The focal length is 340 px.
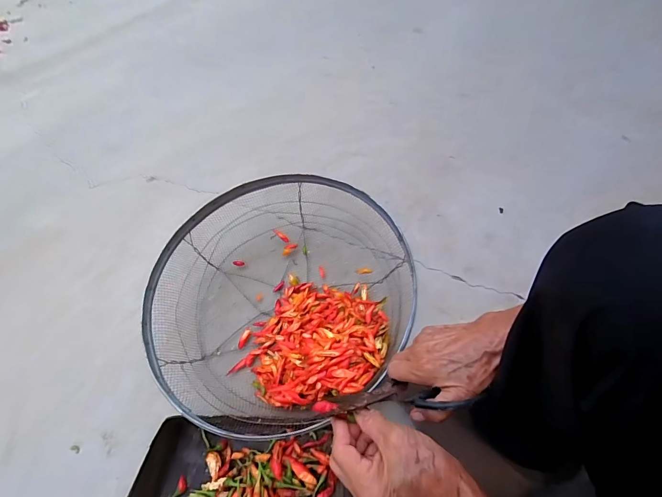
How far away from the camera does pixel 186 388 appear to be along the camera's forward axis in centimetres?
53.6

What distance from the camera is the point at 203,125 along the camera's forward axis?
0.999 metres

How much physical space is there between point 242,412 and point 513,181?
749mm

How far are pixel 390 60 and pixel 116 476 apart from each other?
1.453 m

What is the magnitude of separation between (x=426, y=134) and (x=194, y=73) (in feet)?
2.591

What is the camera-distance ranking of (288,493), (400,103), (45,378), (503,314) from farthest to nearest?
1. (400,103)
2. (45,378)
3. (288,493)
4. (503,314)

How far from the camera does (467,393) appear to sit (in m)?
0.349

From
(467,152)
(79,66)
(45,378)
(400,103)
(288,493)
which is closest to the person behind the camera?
(288,493)

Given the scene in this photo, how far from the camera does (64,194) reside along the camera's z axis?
873 mm

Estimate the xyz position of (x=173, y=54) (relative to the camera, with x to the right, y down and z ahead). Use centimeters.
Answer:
(-55.8, -68.7, 122.4)

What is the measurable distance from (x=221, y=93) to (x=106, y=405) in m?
0.892

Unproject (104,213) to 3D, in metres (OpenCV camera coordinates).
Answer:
(-0.546, -0.083, 0.829)

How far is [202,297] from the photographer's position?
0.682 m

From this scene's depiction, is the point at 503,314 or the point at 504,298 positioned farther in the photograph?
the point at 504,298

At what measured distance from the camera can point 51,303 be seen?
0.710 metres

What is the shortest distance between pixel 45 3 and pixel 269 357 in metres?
1.876

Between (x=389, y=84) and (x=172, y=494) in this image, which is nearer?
(x=172, y=494)

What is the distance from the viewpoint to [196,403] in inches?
20.71

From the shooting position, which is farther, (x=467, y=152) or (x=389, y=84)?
(x=389, y=84)

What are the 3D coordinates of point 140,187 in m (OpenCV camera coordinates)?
(-0.479, -0.152, 0.866)

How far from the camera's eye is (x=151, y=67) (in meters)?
1.142

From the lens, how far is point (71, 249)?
2.566 ft

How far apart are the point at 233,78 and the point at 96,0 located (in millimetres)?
974
